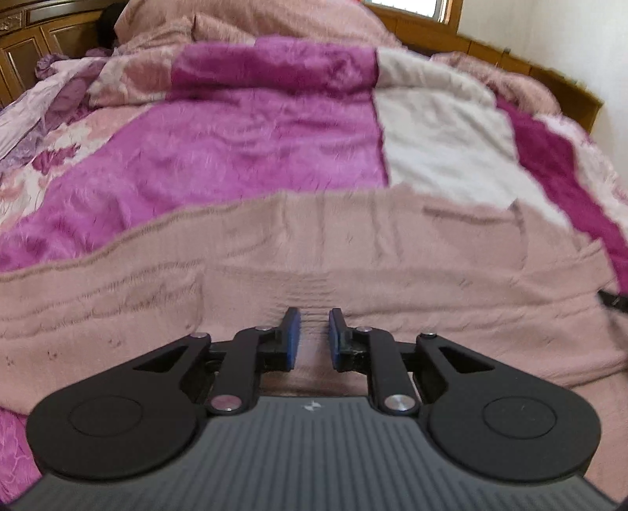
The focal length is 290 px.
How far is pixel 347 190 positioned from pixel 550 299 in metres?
0.216

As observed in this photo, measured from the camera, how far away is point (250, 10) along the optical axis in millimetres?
669

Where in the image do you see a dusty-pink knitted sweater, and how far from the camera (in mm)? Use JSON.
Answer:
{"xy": [353, 251], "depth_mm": 217}

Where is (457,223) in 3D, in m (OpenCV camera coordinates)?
(0.142, -0.023, 0.266)

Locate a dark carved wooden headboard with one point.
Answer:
(35,43)

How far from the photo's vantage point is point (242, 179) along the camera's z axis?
28.9 centimetres

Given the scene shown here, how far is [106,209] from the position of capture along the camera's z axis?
0.740ft

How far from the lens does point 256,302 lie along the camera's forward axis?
17.3 centimetres

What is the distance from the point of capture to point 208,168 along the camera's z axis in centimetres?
28.0

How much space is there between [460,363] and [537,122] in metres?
0.665

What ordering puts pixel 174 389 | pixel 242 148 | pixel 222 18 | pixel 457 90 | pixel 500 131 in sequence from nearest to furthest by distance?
pixel 174 389
pixel 242 148
pixel 500 131
pixel 457 90
pixel 222 18

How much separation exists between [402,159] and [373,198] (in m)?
0.118

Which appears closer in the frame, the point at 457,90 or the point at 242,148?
the point at 242,148

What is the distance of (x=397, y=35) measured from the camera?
172.1cm

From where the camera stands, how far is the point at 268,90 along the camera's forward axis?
46.6cm

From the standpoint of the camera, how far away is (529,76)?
146.7cm

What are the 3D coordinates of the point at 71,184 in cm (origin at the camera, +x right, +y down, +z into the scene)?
(-28.7, -7.3, 25.2)

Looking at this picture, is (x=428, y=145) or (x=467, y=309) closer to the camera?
(x=467, y=309)

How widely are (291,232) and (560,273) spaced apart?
271 millimetres
